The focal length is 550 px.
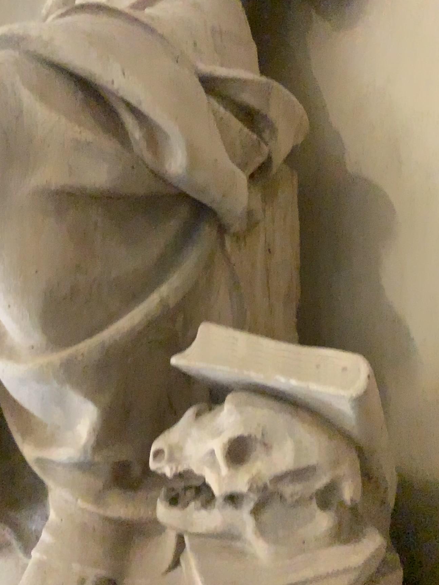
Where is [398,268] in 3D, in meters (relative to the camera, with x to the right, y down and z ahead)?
(0.53, -0.07, 1.62)

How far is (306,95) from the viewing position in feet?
6.58

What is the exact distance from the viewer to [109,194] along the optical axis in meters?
1.17

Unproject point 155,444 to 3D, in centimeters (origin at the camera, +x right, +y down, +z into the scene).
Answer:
(-13, 31, 113)

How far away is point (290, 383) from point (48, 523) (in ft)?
2.12

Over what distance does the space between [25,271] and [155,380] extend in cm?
42

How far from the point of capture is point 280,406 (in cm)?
103

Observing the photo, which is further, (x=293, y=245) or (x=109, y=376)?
(x=293, y=245)

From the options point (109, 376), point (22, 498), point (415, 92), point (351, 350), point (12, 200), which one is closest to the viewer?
point (12, 200)

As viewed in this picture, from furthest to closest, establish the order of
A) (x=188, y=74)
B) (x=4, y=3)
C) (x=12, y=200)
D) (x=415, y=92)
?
1. (x=4, y=3)
2. (x=415, y=92)
3. (x=188, y=74)
4. (x=12, y=200)

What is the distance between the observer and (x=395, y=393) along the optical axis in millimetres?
1602

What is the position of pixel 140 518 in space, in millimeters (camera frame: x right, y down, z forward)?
(-173, 492, 1200)

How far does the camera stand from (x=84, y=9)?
4.94 feet

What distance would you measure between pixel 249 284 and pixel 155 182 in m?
0.42

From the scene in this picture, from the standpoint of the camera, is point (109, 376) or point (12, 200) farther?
point (109, 376)

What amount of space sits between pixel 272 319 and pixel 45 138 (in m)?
0.79

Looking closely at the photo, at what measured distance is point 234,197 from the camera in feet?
4.21

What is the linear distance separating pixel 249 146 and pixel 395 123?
1.78 feet

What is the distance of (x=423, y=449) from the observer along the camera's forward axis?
1506 mm

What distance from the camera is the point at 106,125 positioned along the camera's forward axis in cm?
113

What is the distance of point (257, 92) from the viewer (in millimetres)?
1349

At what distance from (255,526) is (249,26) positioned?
1968mm

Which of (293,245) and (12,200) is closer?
(12,200)
